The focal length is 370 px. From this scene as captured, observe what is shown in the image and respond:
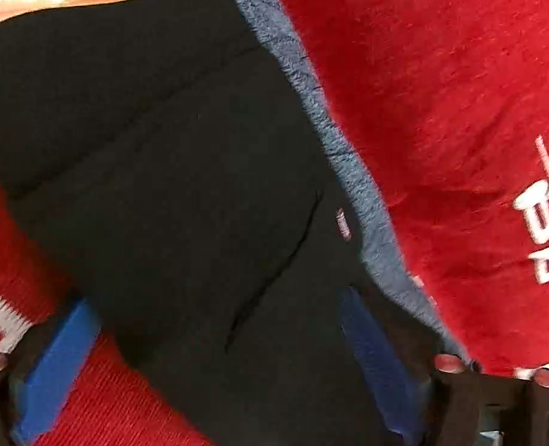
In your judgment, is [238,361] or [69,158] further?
[238,361]

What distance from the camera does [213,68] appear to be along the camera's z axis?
14.6 cm

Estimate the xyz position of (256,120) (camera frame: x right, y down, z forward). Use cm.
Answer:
(-0.7, -4.5, 16.1)

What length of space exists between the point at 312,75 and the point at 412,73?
94mm

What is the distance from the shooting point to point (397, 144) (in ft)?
0.945

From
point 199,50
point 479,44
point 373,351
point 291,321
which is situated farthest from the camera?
point 479,44

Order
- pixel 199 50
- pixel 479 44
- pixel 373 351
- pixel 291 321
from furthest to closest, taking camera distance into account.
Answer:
1. pixel 479 44
2. pixel 291 321
3. pixel 199 50
4. pixel 373 351

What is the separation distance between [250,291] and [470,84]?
0.223 meters

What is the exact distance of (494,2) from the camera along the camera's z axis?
0.198 m

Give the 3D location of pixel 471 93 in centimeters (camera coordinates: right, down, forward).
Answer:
(15.4, -9.3, 24.3)

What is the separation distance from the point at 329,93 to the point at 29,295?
0.251 metres

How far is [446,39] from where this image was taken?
221 mm

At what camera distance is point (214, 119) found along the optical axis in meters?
0.142

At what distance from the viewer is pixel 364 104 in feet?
0.901

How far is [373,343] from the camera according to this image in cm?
9.2

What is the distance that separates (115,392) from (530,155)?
0.335 m

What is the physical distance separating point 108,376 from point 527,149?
0.331 m

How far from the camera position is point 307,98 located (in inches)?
7.62

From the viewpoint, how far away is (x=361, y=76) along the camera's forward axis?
0.848 feet

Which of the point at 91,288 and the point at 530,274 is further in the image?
the point at 530,274

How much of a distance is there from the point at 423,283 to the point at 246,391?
28.0 centimetres

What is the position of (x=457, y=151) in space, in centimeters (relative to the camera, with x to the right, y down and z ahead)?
(15.1, -5.4, 27.3)

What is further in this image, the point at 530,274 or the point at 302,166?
the point at 530,274
